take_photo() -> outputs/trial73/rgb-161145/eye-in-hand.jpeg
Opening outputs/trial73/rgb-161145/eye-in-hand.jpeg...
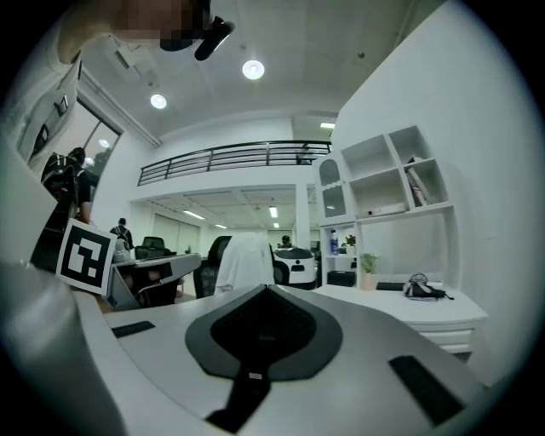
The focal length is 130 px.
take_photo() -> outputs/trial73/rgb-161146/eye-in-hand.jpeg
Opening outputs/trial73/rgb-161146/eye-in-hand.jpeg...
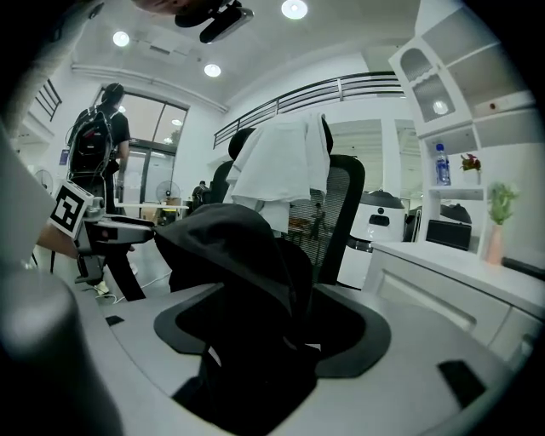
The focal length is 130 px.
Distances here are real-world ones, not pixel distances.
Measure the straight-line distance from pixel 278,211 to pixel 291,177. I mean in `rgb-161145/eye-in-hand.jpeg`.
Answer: 2.19 meters
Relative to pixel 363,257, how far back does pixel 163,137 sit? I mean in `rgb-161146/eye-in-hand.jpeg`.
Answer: 2.01 meters
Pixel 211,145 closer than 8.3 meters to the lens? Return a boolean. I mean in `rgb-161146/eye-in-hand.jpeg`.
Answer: true
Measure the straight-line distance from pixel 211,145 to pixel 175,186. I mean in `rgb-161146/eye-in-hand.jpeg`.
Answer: 1.86 meters
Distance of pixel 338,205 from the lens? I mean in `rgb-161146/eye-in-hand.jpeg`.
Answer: 0.31 meters
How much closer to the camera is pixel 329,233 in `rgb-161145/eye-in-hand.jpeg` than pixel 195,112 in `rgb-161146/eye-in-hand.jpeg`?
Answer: 2.17 meters
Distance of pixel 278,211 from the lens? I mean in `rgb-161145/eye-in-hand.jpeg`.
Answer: 4.63 meters
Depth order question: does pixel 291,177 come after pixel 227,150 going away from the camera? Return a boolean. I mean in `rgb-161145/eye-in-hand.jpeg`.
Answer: false
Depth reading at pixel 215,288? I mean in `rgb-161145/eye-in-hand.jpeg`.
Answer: 0.55 meters
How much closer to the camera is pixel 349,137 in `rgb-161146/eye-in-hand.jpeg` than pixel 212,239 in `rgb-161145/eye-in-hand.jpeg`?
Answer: 3.27 meters
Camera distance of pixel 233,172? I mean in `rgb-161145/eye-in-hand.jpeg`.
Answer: 2.57 meters
